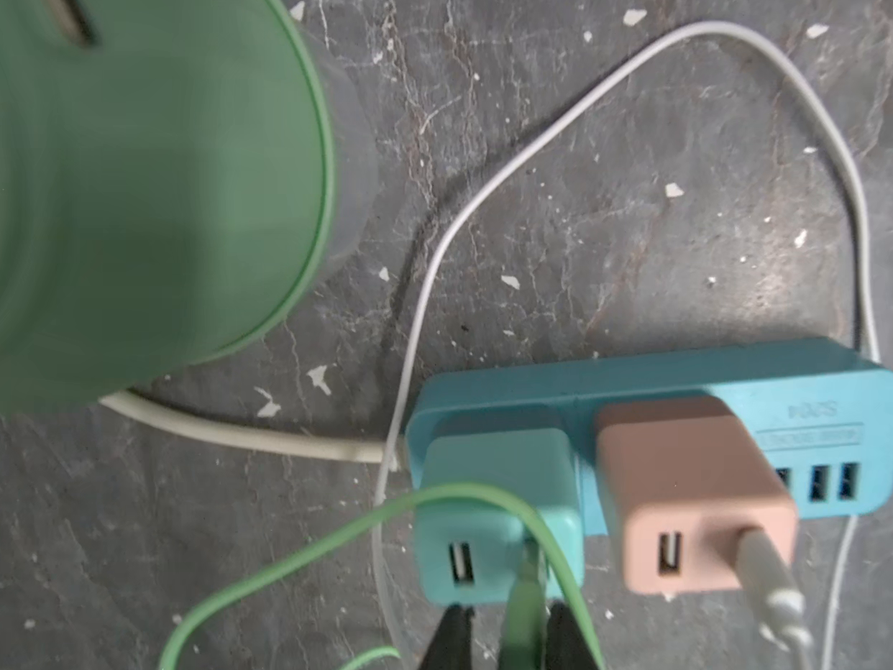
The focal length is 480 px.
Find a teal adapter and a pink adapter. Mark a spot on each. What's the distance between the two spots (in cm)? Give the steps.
Teal adapter: at (495, 462), depth: about 12.7 cm
Pink adapter: at (687, 492), depth: about 11.1 cm
Difference in the image plane: about 4.5 cm
Depth difference = 12.7 - 11.1 = 1.6 cm
Total distance = sqrt(difference in the image plane^2 + depth difference^2) = sqrt(4.5^2 + 1.6^2) = 4.8 cm
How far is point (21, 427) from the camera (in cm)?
18.8
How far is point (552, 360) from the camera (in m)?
0.179
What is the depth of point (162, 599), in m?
0.212
